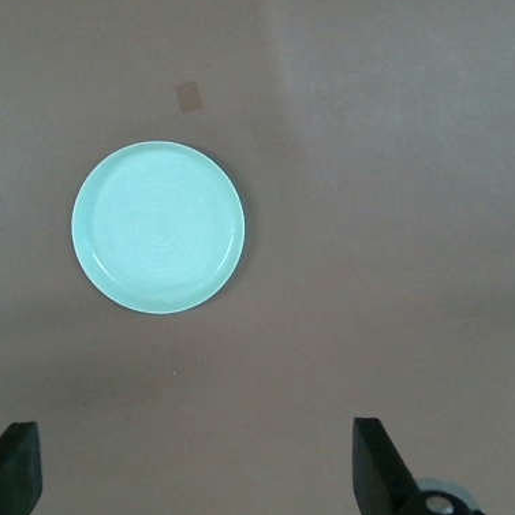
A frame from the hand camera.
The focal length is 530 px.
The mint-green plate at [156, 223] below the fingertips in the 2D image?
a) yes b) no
b
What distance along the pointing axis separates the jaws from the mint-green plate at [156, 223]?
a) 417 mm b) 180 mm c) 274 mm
a
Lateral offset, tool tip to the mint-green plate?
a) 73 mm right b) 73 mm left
b
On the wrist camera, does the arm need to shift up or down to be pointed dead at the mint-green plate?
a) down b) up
b
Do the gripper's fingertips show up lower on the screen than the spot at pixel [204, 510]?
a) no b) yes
a
